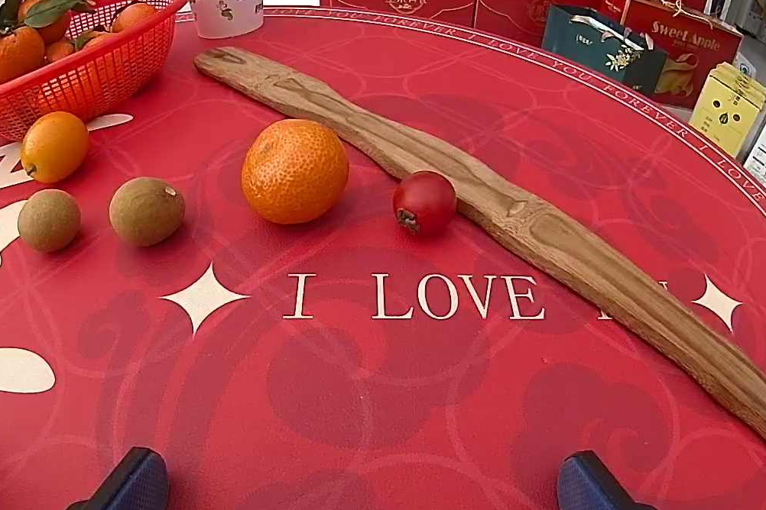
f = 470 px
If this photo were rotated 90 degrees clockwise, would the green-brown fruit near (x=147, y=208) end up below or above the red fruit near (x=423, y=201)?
above
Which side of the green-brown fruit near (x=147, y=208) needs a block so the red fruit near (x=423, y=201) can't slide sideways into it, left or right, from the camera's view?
right
